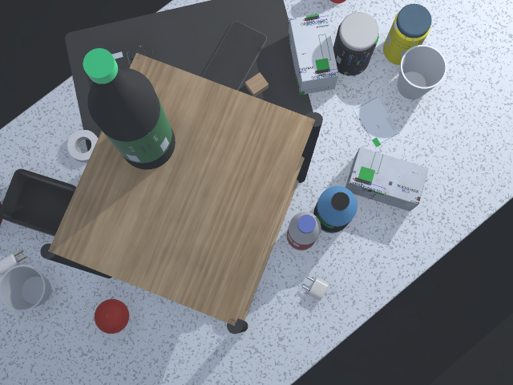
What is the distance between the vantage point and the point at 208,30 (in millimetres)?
1425

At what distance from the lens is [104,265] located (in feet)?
3.13

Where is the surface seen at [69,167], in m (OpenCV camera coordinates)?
(-0.358, -0.048, 1.377)

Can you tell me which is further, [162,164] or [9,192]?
[9,192]

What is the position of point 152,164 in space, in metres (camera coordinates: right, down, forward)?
(-0.137, -0.038, 0.951)

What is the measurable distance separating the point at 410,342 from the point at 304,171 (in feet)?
3.64

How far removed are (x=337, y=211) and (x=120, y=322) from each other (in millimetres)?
430

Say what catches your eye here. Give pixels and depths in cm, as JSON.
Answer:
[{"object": "cup", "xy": [421, 71], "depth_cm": 139.3}, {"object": "jar", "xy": [355, 43], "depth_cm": 127.1}]

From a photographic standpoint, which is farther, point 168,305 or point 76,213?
point 168,305

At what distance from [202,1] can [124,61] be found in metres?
0.20

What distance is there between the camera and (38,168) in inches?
54.21

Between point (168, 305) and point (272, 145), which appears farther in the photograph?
point (168, 305)

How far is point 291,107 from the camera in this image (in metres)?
1.40

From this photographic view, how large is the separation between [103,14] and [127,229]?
1598mm

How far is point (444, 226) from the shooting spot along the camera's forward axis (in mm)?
1351

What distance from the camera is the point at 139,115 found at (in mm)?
783

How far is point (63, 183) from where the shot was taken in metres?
1.32

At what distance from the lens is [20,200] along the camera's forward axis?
1.36 metres
